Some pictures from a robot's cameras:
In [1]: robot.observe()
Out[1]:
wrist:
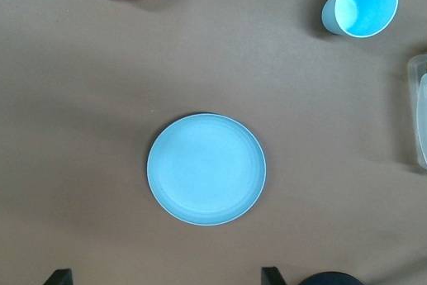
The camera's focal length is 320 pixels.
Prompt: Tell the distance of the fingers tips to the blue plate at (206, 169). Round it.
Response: 39 centimeters.

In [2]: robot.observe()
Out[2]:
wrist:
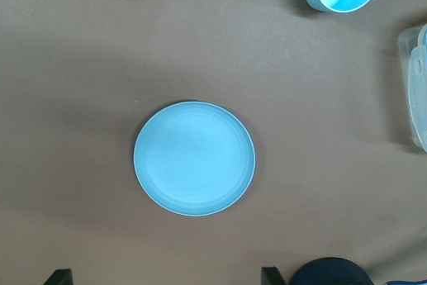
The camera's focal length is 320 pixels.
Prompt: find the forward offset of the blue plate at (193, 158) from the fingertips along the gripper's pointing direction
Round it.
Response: 38 centimeters.

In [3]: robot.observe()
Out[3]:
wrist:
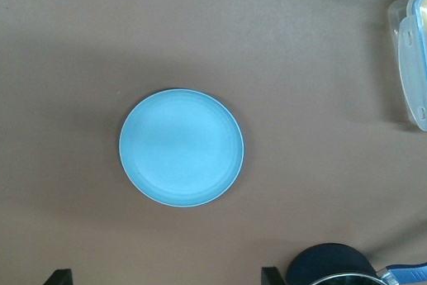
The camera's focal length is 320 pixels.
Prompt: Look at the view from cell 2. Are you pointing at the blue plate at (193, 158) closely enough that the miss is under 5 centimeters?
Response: Yep.

